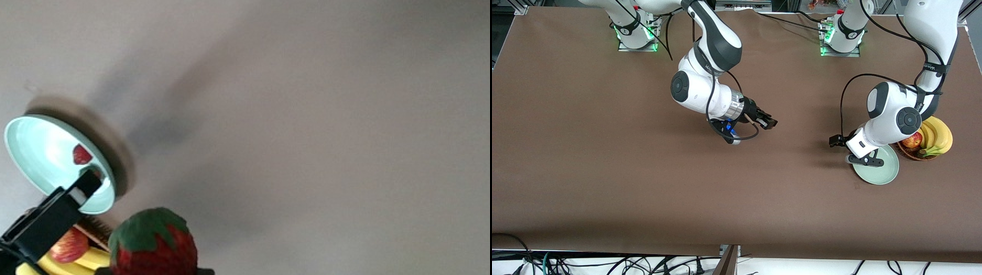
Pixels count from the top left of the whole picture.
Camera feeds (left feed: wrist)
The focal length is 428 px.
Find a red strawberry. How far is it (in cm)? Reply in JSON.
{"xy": [152, 260], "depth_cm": 14.0}
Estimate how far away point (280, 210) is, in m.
0.524
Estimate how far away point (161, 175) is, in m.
0.586
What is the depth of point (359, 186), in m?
0.445
